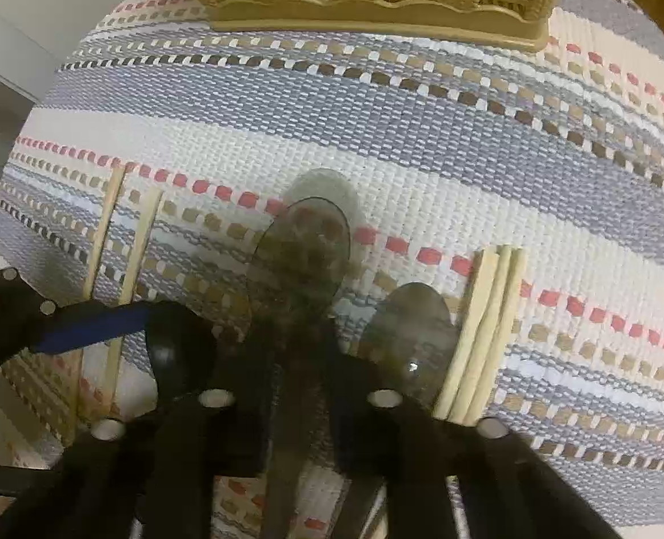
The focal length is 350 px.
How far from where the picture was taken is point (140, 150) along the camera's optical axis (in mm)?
215

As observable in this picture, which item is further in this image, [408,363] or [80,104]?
[80,104]

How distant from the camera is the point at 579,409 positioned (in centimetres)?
14.9

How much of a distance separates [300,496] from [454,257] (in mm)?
159

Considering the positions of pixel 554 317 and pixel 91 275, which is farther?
pixel 91 275

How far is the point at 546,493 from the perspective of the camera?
5.3 centimetres

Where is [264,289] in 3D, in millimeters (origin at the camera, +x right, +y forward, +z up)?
(-36, 187, -11)

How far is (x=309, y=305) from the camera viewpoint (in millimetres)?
181

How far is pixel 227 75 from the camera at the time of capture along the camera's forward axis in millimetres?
207

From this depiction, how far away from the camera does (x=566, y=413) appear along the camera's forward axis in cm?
15.1

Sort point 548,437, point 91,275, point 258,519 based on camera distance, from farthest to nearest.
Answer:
point 91,275
point 258,519
point 548,437

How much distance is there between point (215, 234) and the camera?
0.196 meters

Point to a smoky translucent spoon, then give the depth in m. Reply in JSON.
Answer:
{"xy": [301, 248], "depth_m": 0.185}

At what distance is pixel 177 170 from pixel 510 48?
0.232 meters

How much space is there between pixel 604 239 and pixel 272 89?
219 mm

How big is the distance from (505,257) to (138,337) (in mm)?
222

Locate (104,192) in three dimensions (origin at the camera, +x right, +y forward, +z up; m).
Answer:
(-0.169, 0.219, 0.056)

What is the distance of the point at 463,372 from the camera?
0.162m
